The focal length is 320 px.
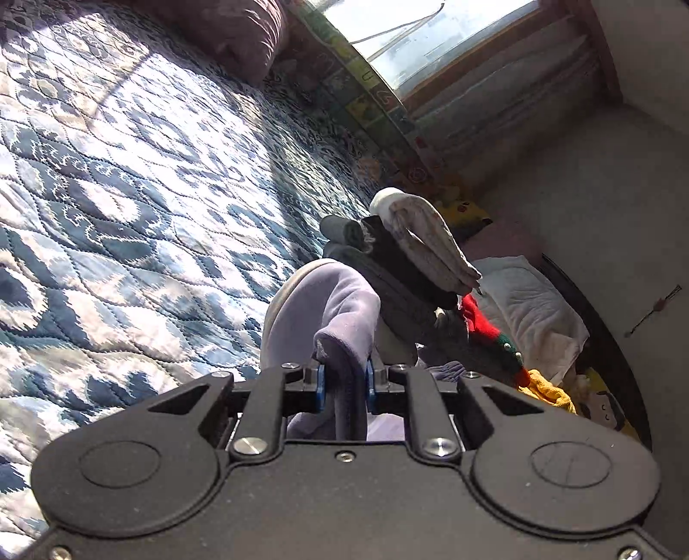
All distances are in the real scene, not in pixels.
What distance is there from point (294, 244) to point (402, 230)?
0.175 m

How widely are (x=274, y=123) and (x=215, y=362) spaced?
2.821 feet

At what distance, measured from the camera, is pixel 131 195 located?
277 mm

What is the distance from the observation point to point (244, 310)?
1.101 ft

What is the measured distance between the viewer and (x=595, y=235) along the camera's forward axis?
1238mm

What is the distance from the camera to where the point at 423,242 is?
506 millimetres

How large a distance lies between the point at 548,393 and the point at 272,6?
1.506m

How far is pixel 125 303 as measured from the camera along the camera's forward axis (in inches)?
8.42

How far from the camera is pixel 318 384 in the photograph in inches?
4.06

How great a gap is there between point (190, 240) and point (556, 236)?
66.12 inches

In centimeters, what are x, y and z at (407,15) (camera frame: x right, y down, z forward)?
(30.3, -129.8, 117.6)

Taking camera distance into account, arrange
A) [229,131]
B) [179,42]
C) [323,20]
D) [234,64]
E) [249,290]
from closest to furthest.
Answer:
1. [249,290]
2. [229,131]
3. [179,42]
4. [234,64]
5. [323,20]

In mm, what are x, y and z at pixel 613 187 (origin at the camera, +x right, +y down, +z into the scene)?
(1468, -497, 1249)

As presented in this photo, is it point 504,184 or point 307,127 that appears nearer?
point 307,127

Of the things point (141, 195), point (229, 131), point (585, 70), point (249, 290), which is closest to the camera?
point (141, 195)

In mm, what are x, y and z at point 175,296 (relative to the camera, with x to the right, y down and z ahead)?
(-156, 17, 264)

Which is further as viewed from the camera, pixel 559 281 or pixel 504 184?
pixel 504 184

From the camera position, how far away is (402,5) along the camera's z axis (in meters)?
1.147

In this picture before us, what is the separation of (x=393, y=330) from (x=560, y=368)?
675 millimetres

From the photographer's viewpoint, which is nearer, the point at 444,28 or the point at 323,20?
the point at 323,20

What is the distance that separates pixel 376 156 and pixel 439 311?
1.362 metres

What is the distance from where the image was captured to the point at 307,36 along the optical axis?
1.210m

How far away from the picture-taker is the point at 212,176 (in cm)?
42.9
